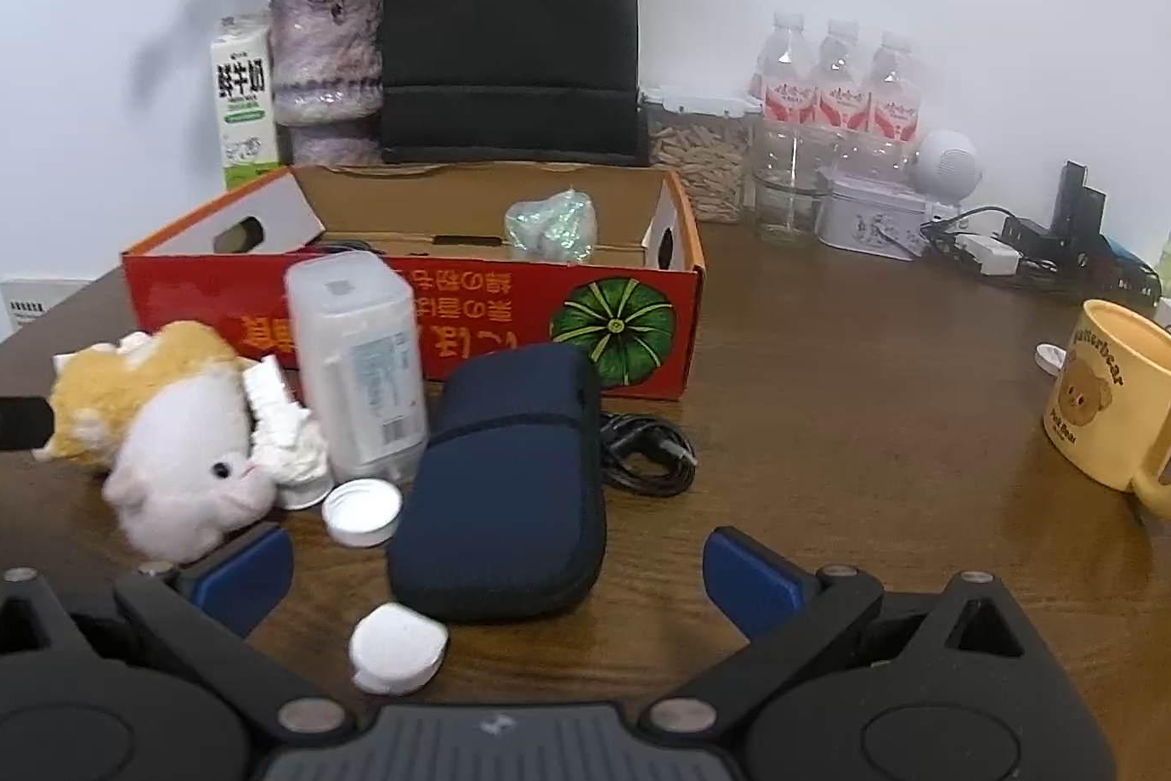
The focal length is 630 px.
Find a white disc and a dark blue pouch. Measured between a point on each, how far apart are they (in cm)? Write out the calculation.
White disc: at (398, 648), depth ≈ 17.6 cm
Dark blue pouch: at (508, 482), depth ≈ 21.0 cm
Offset across the image ≈ 5.7 cm
Depth offset = 21.0 - 17.6 = 3.4 cm
Straight-line distance = √(offset across the image² + depth offset²) = √(5.7² + 3.4²) = 6.6 cm
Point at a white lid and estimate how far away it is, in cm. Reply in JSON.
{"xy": [361, 512], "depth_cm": 23.3}
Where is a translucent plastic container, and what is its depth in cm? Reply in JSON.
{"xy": [359, 363], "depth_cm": 22.8}
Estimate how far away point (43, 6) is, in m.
0.709
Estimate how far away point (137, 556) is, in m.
0.220
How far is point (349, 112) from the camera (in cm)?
60.5
